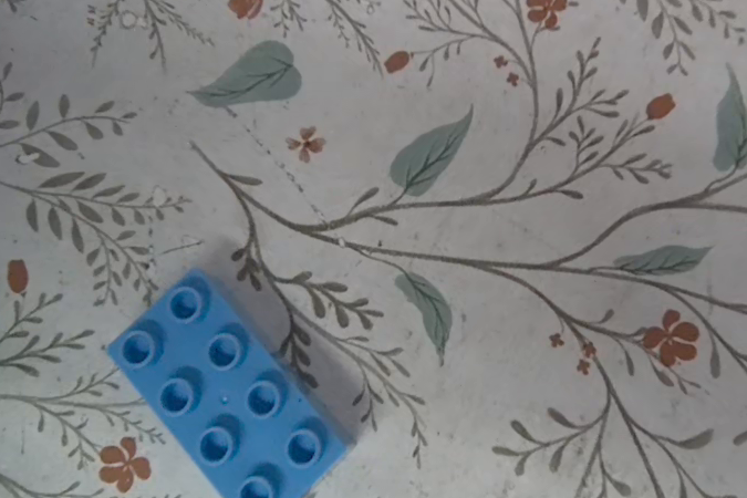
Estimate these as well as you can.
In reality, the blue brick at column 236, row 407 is 3.3 cm wide.
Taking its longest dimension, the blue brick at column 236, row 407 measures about 6.4 cm.
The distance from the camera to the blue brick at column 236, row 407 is 20.1 cm.
